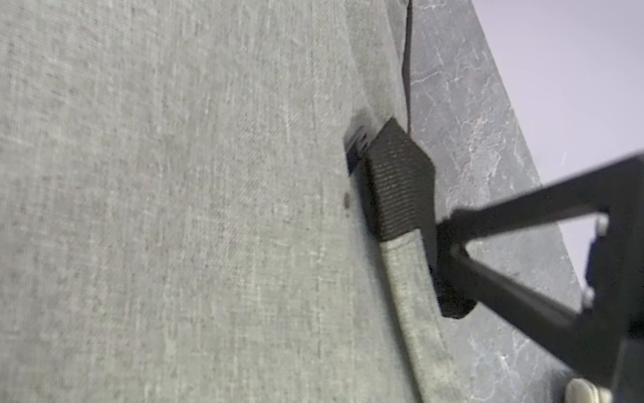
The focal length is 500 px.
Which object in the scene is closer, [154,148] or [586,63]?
[154,148]

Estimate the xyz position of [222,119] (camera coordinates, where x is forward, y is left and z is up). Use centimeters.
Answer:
(12.7, 2.5, 1.9)

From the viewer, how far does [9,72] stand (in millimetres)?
82

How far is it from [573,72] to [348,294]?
30.6cm

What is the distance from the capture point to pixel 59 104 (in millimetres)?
89

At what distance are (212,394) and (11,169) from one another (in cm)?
6.0

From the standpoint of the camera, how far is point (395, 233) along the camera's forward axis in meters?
0.180

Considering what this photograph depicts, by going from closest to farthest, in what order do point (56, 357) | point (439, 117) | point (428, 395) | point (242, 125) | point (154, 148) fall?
point (56, 357) → point (154, 148) → point (242, 125) → point (428, 395) → point (439, 117)

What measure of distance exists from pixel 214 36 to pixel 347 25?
8.1cm

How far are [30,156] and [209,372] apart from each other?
56 mm

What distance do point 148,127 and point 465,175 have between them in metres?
0.237

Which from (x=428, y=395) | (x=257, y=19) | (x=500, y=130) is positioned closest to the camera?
(x=257, y=19)

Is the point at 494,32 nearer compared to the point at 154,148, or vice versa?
the point at 154,148

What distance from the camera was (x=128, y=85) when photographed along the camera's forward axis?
0.341 feet

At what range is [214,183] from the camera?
0.118m

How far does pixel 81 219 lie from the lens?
8.7cm

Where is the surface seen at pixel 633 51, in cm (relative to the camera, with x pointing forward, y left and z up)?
(39.4, -18.0, 8.2)

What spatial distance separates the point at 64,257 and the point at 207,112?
53 mm

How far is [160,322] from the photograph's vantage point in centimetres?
9.6

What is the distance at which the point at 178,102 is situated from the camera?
0.115 m

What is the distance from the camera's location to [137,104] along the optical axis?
0.105 m

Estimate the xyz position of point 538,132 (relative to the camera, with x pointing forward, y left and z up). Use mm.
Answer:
(422, -141, 41)

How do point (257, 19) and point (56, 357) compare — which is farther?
point (257, 19)
